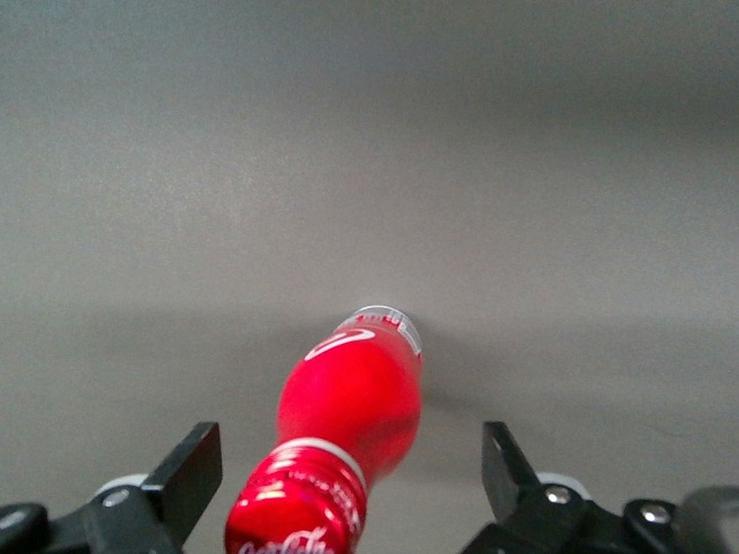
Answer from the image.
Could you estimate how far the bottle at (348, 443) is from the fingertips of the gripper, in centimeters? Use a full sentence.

Right now, the bottle at (348, 443) is 4.4 cm from the gripper tips.

